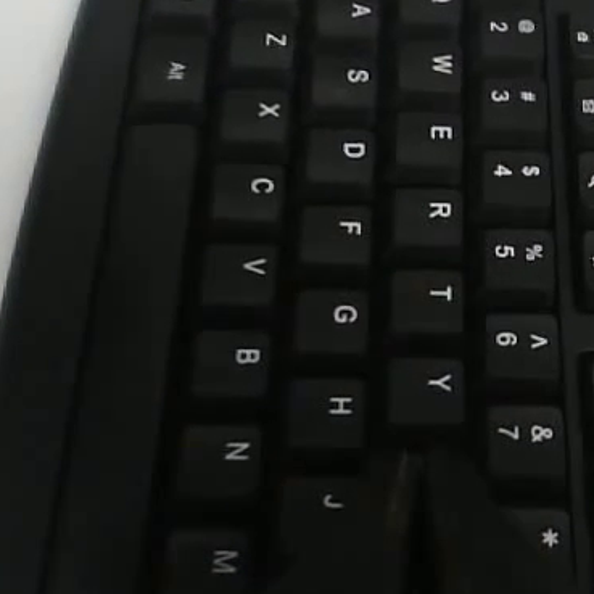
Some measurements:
Give me the fingertip distance to the keyboard at (353, 231). Use cm. A rough figure will do. Just the number.
=> 7
